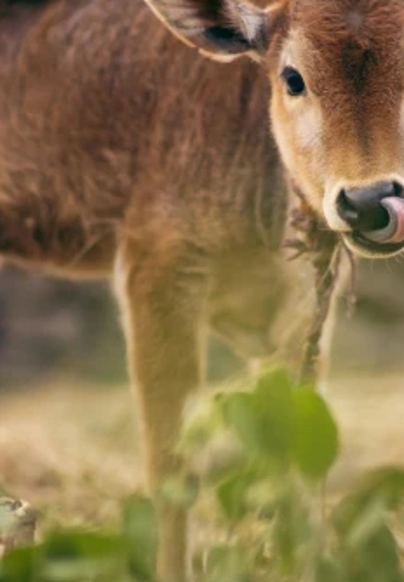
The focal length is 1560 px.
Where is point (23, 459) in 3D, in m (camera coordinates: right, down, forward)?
(-0.83, 0.79, 7.26)

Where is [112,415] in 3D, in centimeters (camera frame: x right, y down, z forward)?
(-53, 73, 914)

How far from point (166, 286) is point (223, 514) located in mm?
1794

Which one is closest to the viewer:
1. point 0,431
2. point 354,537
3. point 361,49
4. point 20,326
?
point 354,537

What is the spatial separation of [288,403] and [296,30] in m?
1.72

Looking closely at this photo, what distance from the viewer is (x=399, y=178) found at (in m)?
4.16

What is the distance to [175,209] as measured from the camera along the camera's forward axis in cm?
498

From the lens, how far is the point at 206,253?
499 centimetres

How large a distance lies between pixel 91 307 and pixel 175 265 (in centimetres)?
664

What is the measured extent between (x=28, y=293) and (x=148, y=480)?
6.73m

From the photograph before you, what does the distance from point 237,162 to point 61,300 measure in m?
6.71

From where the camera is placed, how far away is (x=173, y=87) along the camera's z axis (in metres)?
5.13

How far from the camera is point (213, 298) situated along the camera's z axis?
5.11m

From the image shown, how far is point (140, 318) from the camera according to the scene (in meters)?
4.99

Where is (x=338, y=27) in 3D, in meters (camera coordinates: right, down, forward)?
(0.39, -0.75, 4.45)

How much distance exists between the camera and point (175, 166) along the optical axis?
5019 mm

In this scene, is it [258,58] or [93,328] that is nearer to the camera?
[258,58]

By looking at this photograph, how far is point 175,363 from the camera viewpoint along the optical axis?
4979 millimetres

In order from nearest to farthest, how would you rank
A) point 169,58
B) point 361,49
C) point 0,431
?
1. point 361,49
2. point 169,58
3. point 0,431

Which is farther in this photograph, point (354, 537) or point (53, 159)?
point (53, 159)

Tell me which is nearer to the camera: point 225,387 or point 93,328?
point 225,387

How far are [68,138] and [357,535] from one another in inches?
98.1

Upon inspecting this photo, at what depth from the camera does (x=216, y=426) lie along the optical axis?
10.4ft
